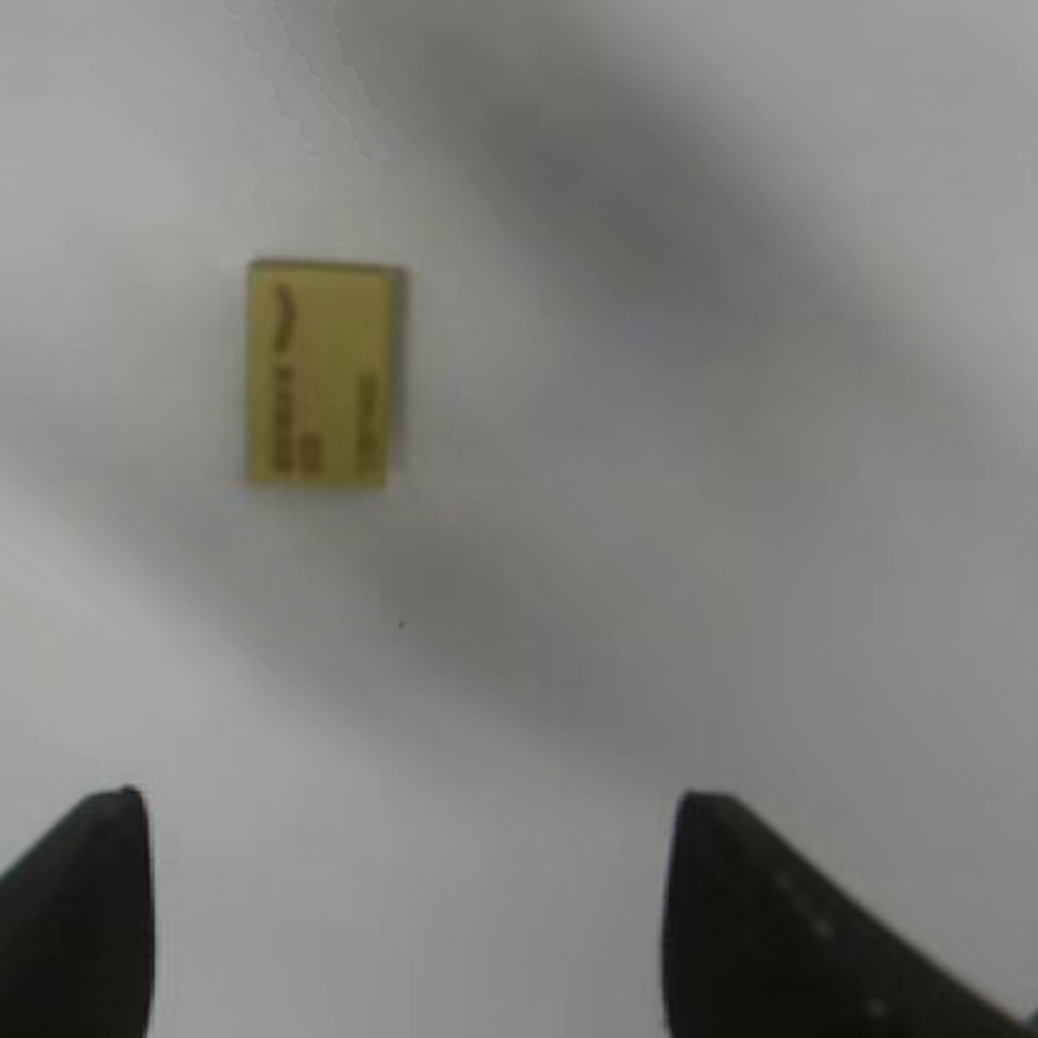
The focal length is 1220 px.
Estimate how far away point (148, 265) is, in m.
0.179
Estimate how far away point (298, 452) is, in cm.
17.9
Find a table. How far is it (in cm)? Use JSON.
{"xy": [829, 375], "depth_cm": 18.8}
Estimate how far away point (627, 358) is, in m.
0.186
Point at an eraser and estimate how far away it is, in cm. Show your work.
Position in the image: (323, 375)
Edges: (316, 487), (328, 263)
Size in the image = √((328 - 316)² + (487 - 263)²) = 224 px
Actual size ≈ 3.2 cm
Distance from the camera = focal length × actual size / size in the image = 1220 × 3.2 / 224 = 17.4 cm
